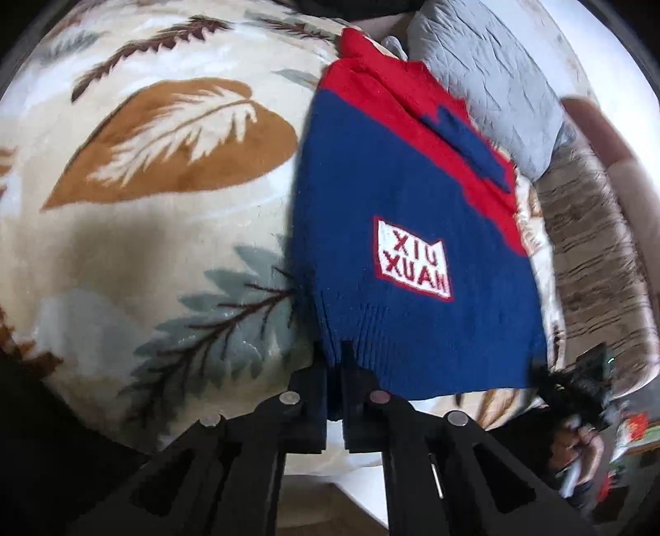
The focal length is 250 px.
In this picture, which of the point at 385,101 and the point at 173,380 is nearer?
the point at 173,380

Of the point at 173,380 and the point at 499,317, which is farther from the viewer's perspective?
the point at 499,317

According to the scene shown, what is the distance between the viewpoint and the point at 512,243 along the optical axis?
320 mm

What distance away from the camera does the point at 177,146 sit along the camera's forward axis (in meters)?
0.113

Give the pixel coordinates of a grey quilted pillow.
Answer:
(487, 70)

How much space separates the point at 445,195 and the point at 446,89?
359 mm

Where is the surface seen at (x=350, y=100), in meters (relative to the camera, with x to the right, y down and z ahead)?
(0.021, -0.182, 0.205)

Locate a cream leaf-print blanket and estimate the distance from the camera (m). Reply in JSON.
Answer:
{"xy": [165, 248], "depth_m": 0.104}

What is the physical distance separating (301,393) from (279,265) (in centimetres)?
7.1

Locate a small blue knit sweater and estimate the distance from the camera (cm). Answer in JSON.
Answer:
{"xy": [404, 198], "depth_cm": 19.6}

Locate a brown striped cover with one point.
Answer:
(594, 248)

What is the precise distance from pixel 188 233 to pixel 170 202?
21mm

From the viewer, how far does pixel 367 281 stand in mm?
150

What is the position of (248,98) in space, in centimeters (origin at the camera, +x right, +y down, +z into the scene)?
(-6.3, -14.4, 15.2)

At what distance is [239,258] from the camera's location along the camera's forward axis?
12.3cm

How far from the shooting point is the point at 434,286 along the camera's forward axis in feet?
0.607

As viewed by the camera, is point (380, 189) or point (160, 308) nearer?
point (160, 308)

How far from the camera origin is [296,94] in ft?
0.604

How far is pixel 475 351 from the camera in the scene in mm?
200

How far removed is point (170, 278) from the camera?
0.103m

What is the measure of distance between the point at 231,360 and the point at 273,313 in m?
0.032
